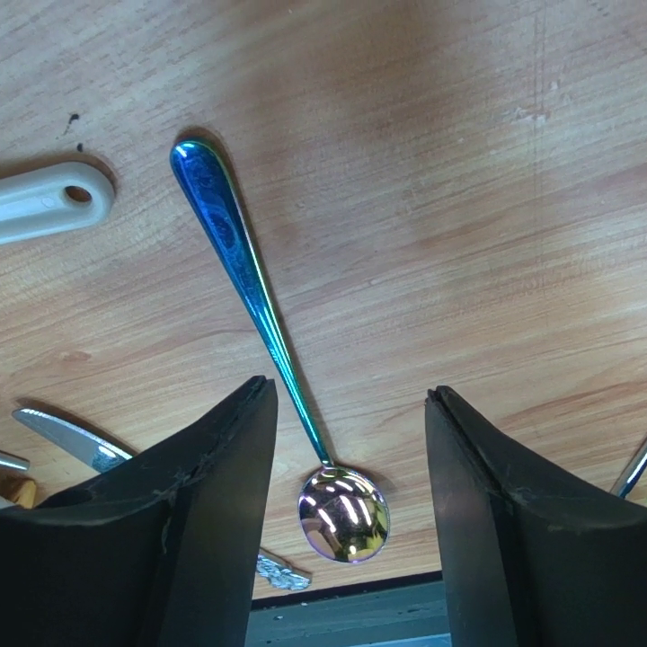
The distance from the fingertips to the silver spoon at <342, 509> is 12 cm.
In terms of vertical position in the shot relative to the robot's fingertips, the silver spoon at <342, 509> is further down.
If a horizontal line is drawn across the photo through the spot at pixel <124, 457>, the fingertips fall above it.
